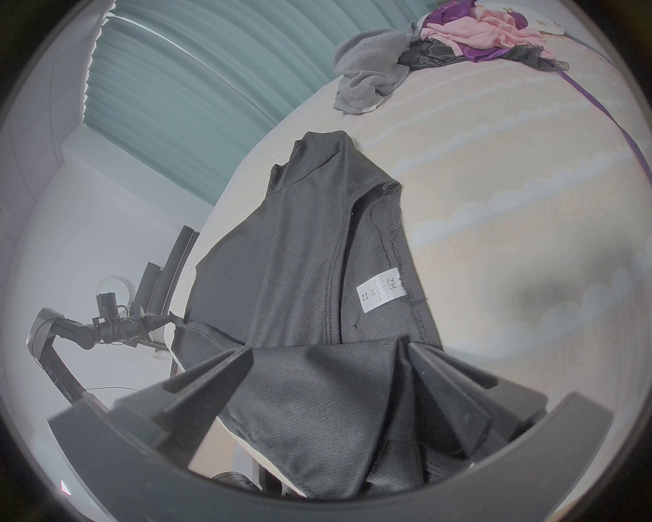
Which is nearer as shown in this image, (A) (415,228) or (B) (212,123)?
(A) (415,228)

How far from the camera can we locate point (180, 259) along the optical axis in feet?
5.92

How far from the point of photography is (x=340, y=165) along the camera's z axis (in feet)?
0.63

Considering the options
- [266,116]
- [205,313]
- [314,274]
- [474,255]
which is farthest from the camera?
[266,116]

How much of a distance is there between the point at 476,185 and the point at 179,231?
269.8 cm

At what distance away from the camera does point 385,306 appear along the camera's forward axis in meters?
0.10

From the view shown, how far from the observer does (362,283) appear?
0.396ft

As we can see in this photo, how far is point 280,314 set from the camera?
15.7 cm

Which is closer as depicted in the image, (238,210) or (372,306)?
(372,306)

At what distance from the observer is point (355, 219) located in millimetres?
145

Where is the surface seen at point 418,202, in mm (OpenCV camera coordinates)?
(70, -43, 119)

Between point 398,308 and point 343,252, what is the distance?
0.06 meters

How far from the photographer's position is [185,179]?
1834mm

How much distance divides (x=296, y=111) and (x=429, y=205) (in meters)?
1.11

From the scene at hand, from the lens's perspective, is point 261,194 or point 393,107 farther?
point 261,194

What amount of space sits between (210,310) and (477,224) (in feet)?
1.26

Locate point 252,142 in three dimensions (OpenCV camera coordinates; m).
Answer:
(-0.732, -1.183, 1.490)

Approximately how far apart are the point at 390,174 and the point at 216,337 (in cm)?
29.4

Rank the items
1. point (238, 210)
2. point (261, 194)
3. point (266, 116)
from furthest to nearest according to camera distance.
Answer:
point (266, 116)
point (238, 210)
point (261, 194)

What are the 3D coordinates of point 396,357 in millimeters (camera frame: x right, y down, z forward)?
(36, 50, 80)

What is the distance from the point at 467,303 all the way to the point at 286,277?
0.15 m

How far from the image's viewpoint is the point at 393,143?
16.3cm

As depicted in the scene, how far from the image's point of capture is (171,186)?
5.700 ft
